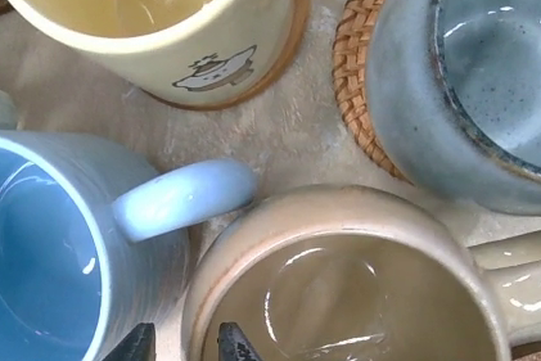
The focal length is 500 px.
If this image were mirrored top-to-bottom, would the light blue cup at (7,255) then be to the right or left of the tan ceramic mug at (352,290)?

left

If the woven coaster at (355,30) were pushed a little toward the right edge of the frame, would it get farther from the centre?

yes

